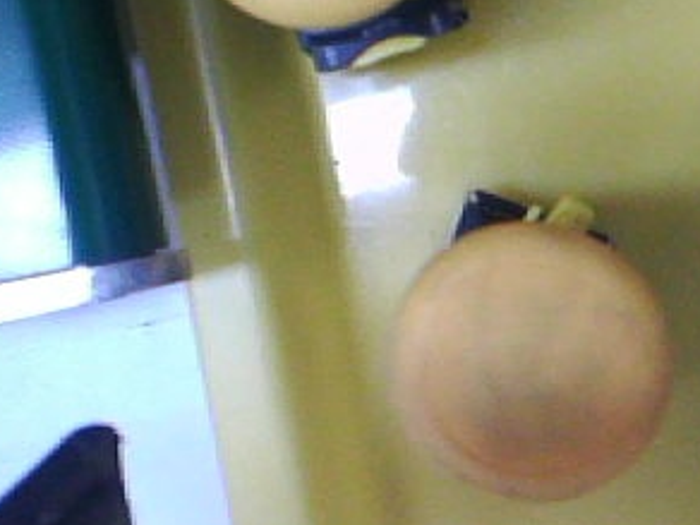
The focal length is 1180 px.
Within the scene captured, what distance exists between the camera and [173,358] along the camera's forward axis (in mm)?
242

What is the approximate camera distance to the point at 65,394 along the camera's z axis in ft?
0.805

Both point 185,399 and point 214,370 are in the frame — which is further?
point 185,399

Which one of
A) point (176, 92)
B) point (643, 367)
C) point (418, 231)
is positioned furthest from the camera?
point (418, 231)

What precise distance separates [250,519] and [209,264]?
0.154 feet

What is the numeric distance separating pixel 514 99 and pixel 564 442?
0.285ft

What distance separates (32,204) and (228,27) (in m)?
0.053

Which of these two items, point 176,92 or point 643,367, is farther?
point 176,92

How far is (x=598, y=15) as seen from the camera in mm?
222

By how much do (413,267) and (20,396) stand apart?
8.5 cm

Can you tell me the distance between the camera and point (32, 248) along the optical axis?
170mm

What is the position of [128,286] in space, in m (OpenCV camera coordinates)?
(-0.032, 0.003, 0.171)

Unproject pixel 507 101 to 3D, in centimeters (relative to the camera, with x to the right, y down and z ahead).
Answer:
(3.0, -3.1, 22.6)

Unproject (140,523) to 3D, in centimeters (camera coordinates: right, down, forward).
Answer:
(-4.2, 5.2, 24.5)

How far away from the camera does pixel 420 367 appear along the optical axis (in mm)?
160

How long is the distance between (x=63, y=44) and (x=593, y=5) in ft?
0.341

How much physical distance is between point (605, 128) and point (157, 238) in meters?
0.093

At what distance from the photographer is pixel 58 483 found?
4.01 inches

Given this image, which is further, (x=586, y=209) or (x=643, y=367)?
(x=586, y=209)

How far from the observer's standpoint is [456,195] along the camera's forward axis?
229 mm

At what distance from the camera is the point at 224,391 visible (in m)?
0.212

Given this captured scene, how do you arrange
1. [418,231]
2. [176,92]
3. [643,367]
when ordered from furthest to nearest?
[418,231] → [176,92] → [643,367]

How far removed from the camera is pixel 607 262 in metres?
0.160
